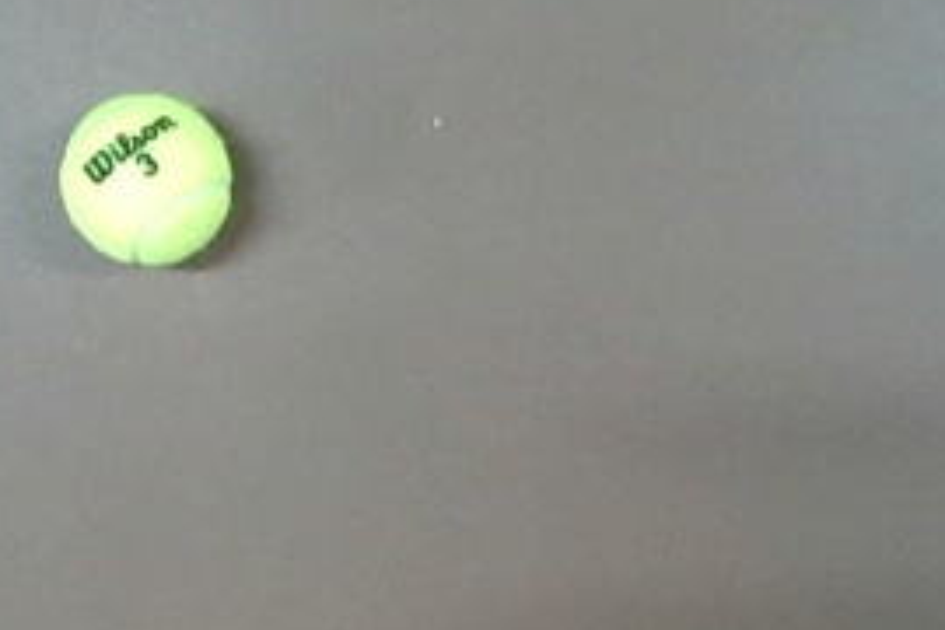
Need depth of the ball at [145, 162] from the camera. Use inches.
Approx. 21in
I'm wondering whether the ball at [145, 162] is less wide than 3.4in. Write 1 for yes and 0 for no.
1
